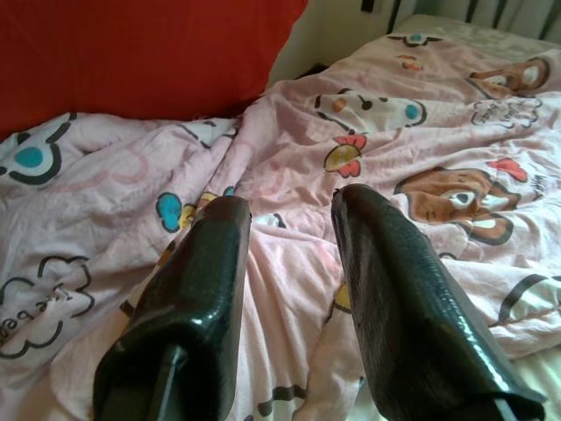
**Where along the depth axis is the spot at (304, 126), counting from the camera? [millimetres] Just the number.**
635

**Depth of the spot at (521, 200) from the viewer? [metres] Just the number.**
0.547

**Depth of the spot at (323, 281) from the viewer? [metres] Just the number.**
0.306

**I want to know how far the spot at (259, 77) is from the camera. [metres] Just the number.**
0.689

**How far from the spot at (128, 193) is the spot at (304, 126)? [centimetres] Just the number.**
34.2

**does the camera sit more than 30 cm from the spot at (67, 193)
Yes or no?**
yes

